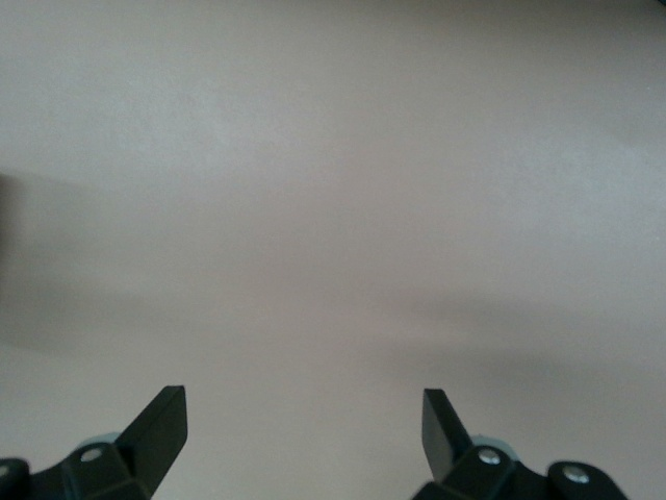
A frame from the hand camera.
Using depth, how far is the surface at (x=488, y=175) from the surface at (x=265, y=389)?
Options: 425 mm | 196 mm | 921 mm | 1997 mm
425 mm
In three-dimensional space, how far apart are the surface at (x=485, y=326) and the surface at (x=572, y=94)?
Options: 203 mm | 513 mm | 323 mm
323 mm
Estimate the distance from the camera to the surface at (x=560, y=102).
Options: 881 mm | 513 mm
513 mm
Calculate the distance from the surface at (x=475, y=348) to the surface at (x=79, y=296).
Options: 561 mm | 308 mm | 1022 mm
561 mm
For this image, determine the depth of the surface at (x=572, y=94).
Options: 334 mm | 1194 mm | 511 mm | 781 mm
511 mm
